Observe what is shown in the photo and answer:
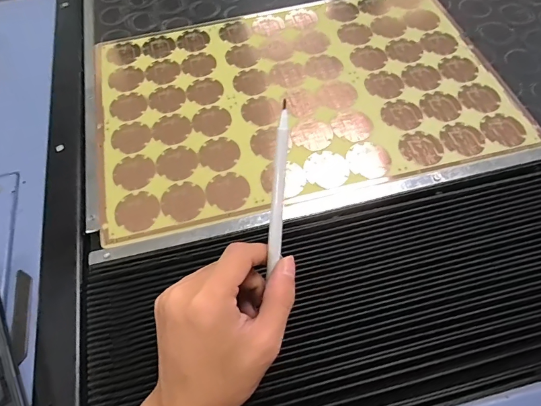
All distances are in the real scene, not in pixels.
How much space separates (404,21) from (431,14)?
0.04 metres

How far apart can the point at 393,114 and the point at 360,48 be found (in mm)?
109

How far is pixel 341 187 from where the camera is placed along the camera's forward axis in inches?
15.55

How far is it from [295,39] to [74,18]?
0.33 metres

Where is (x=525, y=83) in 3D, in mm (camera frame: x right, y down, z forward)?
(295, -139, 453)

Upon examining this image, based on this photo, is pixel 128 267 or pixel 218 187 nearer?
pixel 128 267

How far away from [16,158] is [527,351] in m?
0.53

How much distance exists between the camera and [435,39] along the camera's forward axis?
0.49 meters

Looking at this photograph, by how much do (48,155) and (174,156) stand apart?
0.478 feet

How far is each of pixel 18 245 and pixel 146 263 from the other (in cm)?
13.0

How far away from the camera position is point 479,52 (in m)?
0.48

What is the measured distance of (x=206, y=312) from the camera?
0.754 ft

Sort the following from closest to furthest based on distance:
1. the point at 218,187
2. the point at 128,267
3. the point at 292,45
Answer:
the point at 128,267, the point at 218,187, the point at 292,45

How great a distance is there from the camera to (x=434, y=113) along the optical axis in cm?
43.8

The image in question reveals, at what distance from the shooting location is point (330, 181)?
0.40 m

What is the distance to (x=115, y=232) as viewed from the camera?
14.50 inches

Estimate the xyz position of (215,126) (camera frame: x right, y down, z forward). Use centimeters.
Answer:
(-6.4, -8.8, 42.8)

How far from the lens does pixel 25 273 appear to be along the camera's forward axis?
0.35 meters

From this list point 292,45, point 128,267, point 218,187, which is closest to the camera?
point 128,267

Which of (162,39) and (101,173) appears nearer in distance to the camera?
(101,173)

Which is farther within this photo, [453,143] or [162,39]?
[162,39]

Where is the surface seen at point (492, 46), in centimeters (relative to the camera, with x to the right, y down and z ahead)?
(27.6, -19.6, 48.3)

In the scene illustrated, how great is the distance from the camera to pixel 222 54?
48.4cm
